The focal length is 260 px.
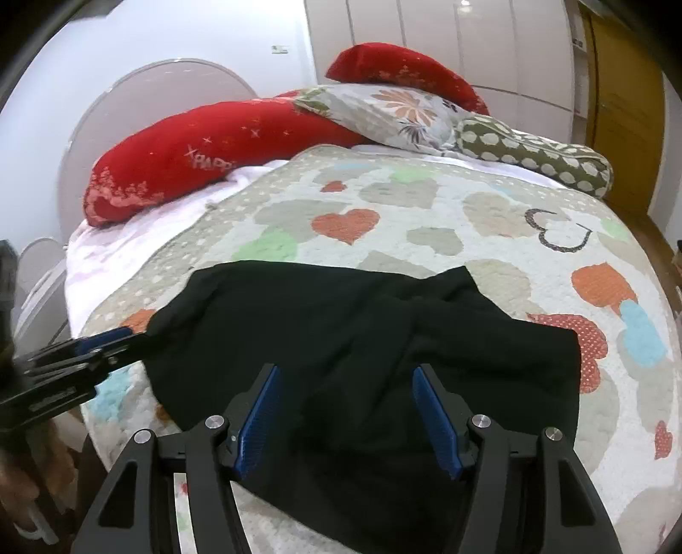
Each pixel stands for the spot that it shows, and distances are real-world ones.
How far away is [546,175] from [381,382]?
0.615m

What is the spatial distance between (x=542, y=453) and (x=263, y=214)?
1.434ft

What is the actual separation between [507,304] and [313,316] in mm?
176

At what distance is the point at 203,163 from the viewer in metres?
0.554

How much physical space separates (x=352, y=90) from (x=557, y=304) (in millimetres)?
673

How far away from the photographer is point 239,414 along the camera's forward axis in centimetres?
8.0

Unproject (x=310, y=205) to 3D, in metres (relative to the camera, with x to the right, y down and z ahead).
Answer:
(-0.052, -0.154, 0.395)

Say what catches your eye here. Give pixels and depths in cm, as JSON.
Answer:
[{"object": "pants", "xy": [362, 333], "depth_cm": 17.1}]

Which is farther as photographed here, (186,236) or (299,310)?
(186,236)

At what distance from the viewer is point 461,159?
508 mm

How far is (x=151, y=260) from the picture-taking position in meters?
0.341

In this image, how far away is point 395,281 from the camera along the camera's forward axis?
21.6 cm

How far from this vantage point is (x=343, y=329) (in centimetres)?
19.4

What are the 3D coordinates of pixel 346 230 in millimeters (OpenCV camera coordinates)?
(5, -92, 328)

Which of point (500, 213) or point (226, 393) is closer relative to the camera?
point (226, 393)

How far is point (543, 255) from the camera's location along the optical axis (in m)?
0.247

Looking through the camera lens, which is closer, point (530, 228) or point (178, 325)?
point (178, 325)

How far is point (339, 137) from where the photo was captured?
1.997 feet
